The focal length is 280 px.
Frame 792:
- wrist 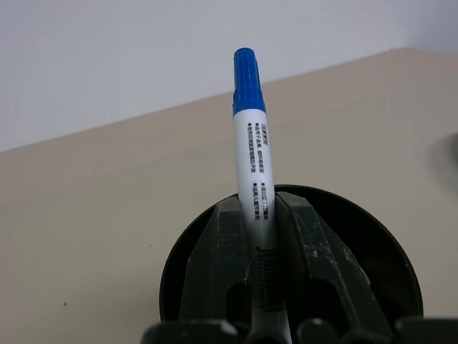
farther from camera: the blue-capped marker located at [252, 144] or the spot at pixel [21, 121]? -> the spot at pixel [21, 121]
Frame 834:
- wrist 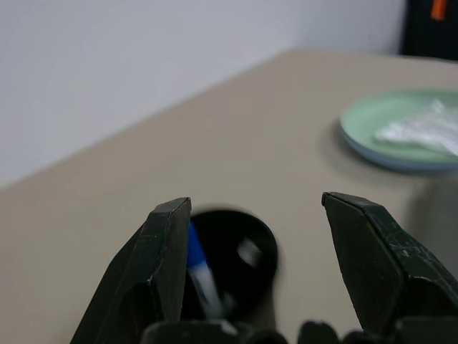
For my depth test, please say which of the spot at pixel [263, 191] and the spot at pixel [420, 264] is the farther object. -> the spot at pixel [263, 191]
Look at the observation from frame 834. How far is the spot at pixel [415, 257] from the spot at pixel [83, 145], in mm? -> 612 mm
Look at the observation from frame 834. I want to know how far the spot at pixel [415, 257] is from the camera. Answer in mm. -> 63 mm
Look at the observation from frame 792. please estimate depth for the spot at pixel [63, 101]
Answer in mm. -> 498 mm
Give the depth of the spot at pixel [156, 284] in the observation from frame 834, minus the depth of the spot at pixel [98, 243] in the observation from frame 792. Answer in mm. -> -219 mm
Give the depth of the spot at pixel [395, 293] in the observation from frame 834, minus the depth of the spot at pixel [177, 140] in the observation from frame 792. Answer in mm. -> -362 mm
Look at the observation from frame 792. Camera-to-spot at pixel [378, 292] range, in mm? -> 132 mm
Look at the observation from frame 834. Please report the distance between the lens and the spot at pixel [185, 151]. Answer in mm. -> 445 mm
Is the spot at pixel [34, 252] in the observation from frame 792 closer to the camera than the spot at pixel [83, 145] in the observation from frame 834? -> yes
